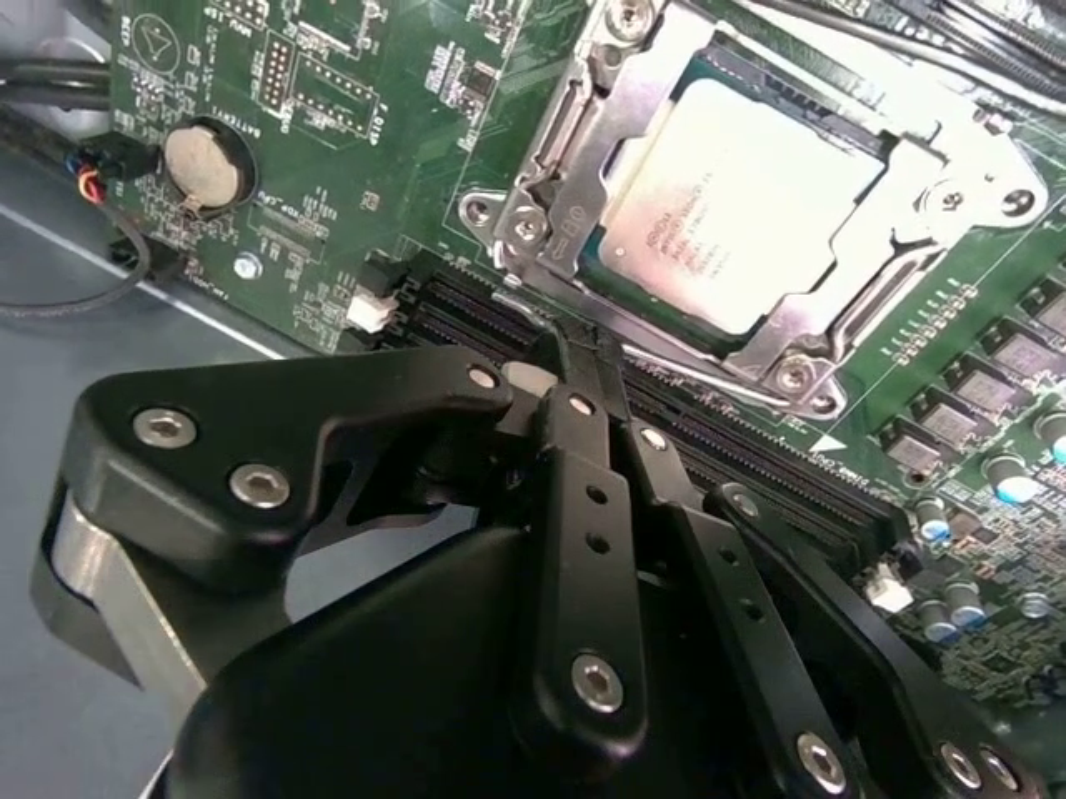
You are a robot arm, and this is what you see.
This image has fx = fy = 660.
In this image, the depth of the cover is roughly 0.12 m.
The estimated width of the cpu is 0.04 m.
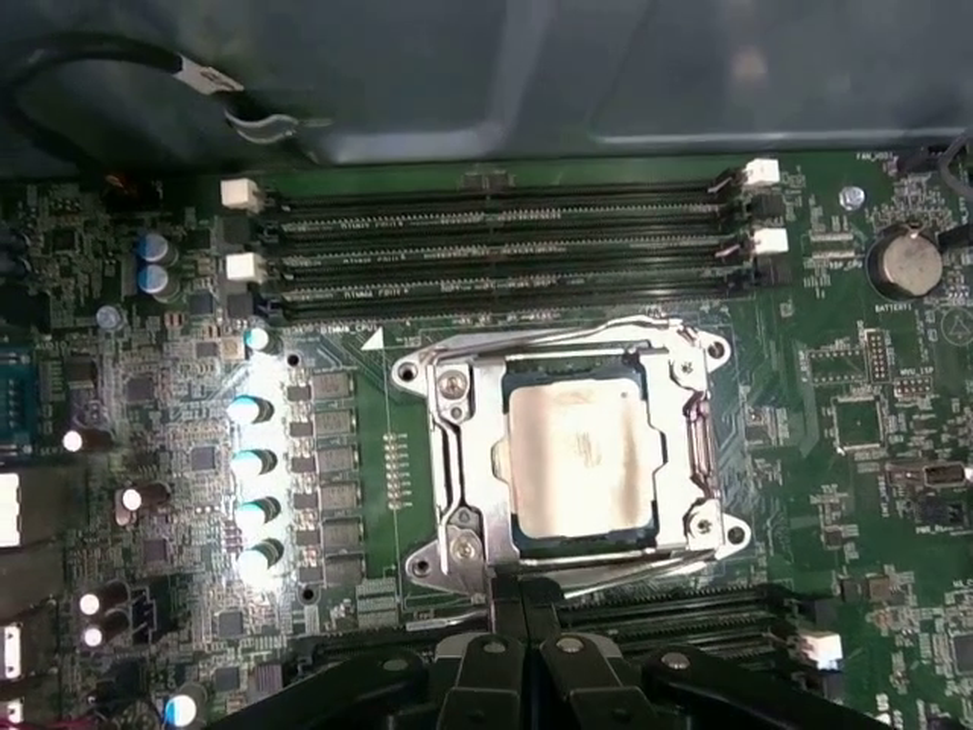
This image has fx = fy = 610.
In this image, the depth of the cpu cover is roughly 0.17 m.
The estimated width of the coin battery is 0.02 m.
